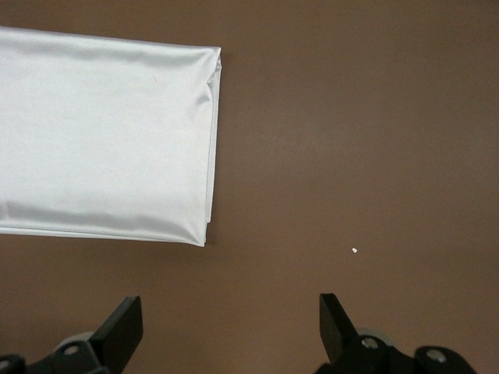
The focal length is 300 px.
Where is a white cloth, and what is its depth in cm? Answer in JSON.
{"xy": [102, 132], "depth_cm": 52.7}
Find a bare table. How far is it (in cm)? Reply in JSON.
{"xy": [351, 118], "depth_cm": 55.4}
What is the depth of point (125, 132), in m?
0.530
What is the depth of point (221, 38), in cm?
53.1
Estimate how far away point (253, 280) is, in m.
0.565
